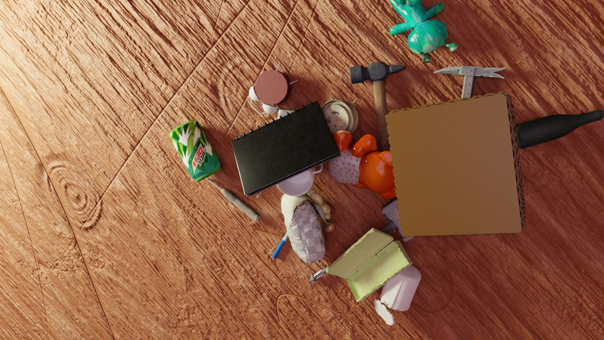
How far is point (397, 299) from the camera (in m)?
1.02
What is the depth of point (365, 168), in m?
0.95
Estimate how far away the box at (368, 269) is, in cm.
104.8
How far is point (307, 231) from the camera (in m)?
1.01
